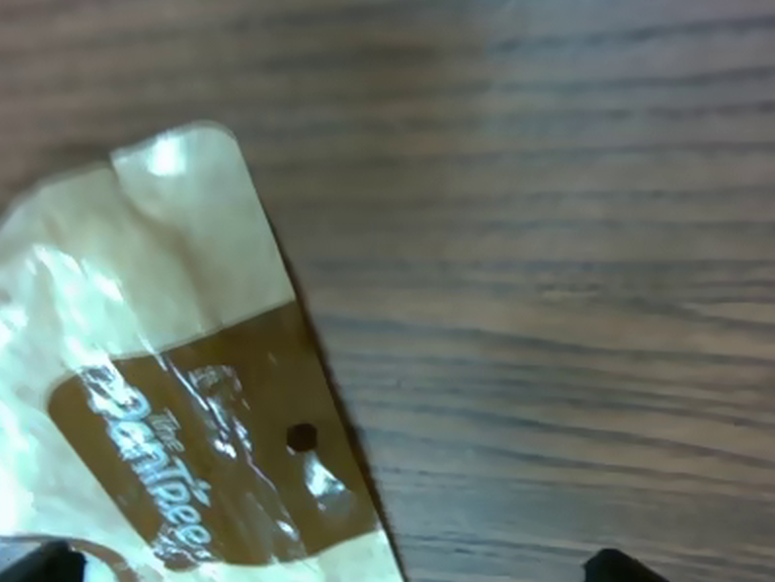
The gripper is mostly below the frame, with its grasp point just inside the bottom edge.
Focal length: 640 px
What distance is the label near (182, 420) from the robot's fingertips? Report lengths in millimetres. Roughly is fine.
77
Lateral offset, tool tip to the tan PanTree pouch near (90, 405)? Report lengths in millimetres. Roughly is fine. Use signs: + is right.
-62
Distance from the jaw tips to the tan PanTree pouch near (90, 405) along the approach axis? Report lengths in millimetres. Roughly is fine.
59
